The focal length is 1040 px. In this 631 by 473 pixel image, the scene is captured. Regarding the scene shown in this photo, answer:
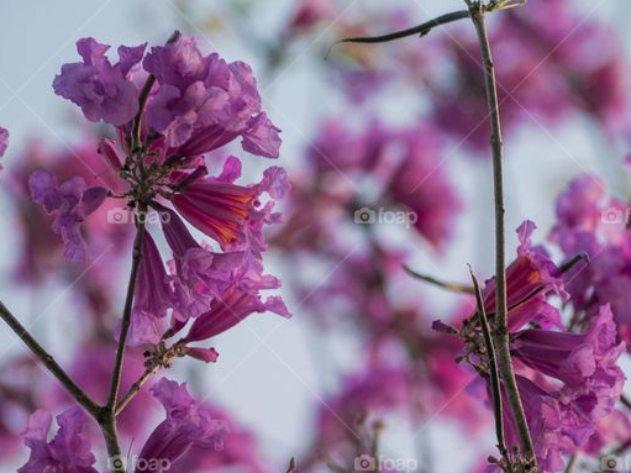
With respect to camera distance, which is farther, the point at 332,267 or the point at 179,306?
the point at 332,267

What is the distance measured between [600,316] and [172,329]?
0.84 m

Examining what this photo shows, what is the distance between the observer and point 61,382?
181 cm

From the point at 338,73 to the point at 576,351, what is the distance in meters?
4.53

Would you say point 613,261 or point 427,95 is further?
point 427,95

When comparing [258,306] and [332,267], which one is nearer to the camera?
[258,306]

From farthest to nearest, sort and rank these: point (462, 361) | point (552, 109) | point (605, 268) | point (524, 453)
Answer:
point (552, 109) → point (605, 268) → point (462, 361) → point (524, 453)

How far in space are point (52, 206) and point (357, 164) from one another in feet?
12.5

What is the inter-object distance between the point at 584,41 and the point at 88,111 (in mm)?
5506

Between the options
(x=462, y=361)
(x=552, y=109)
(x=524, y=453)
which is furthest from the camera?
(x=552, y=109)

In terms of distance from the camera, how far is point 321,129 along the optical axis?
5848 millimetres

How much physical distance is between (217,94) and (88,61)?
252 mm

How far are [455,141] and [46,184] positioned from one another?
4.85 metres

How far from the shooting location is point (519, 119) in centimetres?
694

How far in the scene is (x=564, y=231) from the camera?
9.22ft

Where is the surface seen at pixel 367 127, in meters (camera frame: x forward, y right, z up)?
(5.80, 0.29, 0.61)

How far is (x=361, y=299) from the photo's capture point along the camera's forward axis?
233 inches

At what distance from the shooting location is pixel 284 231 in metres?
5.64

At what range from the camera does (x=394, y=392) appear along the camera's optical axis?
5517 mm

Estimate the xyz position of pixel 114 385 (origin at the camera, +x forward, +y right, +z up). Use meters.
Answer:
(1.78, -0.34, -0.25)

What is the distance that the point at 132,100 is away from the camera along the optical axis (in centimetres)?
188

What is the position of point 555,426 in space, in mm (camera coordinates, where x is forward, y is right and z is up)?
(2006, 466, -370)

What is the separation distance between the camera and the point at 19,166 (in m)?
5.75
